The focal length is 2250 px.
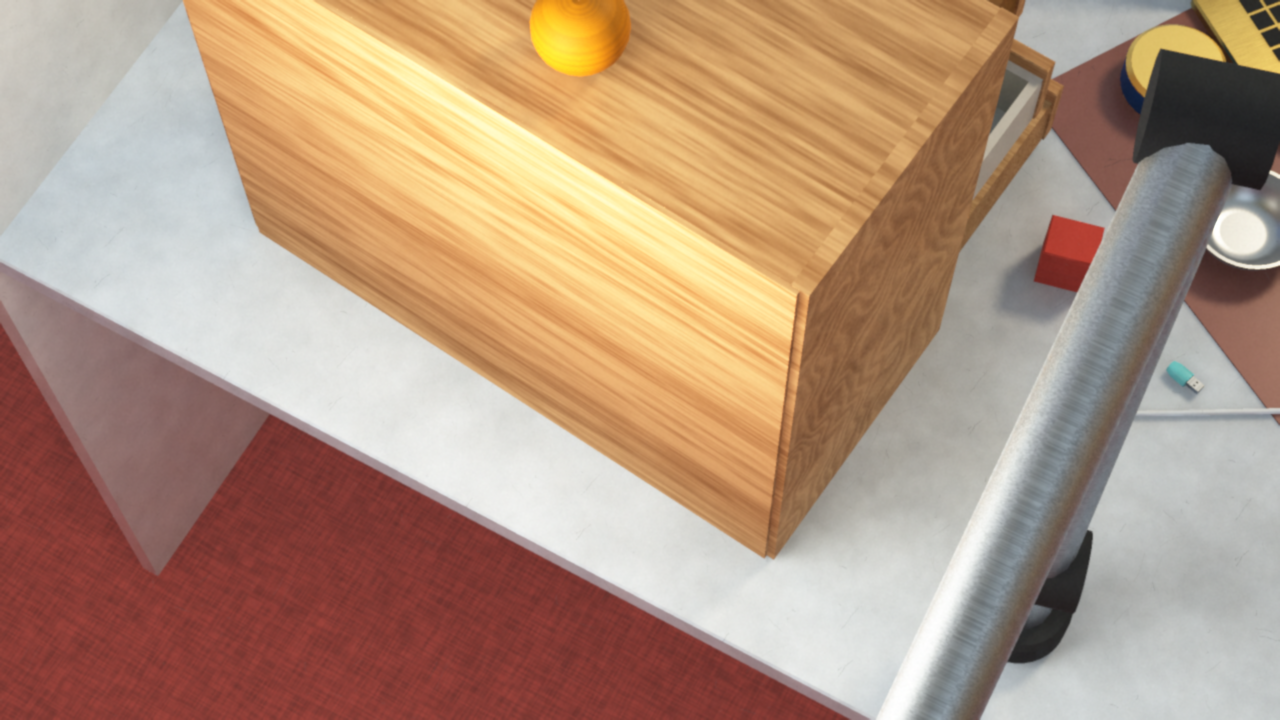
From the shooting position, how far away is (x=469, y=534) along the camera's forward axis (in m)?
2.543

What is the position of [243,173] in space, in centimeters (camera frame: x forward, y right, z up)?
(177.6, -31.3, 14.7)

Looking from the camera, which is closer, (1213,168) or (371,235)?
(1213,168)

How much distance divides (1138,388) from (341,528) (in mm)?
1360

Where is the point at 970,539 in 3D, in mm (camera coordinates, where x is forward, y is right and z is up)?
(1133, 166, -90)

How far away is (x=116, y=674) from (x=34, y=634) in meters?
0.106

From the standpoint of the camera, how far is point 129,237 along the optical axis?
73.47 inches

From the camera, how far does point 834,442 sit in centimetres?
168.8

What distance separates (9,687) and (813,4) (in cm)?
143.5

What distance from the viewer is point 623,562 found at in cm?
173.9

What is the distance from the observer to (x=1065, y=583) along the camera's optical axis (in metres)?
1.584

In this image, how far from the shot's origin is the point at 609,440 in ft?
5.719

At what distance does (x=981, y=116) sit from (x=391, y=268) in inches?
19.42

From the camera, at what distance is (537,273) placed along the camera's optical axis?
156.4 cm

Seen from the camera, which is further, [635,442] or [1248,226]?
[1248,226]

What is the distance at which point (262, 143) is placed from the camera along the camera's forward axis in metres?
1.696

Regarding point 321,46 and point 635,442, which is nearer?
point 321,46
